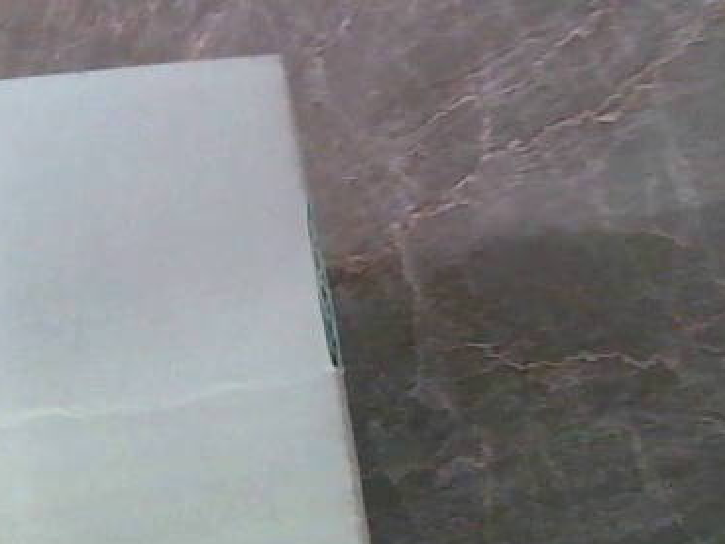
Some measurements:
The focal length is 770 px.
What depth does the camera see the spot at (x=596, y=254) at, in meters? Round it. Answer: 0.16 meters.
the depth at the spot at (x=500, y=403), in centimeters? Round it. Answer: 18 centimeters.
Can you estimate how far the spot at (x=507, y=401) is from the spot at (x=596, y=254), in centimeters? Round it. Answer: 4 centimeters.
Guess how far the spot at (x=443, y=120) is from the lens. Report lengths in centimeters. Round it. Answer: 19 centimeters.
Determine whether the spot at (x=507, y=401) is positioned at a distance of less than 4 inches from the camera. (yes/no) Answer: No.
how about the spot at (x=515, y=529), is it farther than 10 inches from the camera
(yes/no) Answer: No.
